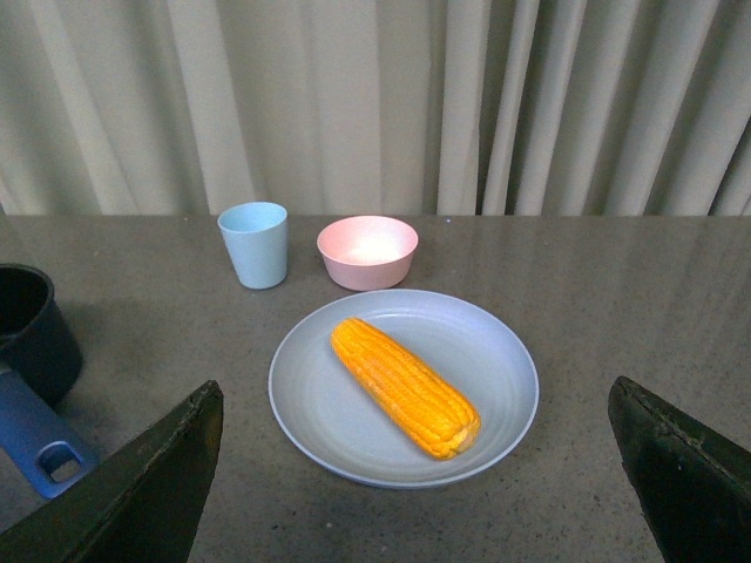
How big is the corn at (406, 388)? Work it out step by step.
Actual size ≈ 15.0 cm
Edges: (339, 325), (468, 446)
Apparent size = √((468 - 339)² + (446 - 325)²) = 177 px
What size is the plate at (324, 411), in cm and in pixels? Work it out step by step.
Actual size ≈ 21.5 cm
Edges: (269, 389), (538, 389)
Apparent size = 538 - 269 = 269 px
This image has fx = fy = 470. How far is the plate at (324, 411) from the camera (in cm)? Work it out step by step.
Distance from the camera = focal length × actual size / apparent size = 470 × 21.5 / 269 = 37.6 cm
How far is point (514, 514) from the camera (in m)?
0.315
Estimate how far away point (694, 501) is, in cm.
7.6
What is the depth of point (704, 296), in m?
0.528
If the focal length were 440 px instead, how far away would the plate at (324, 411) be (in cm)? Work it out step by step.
Distance from the camera = focal length × actual size / apparent size = 440 × 21.5 / 269 = 35.2 cm
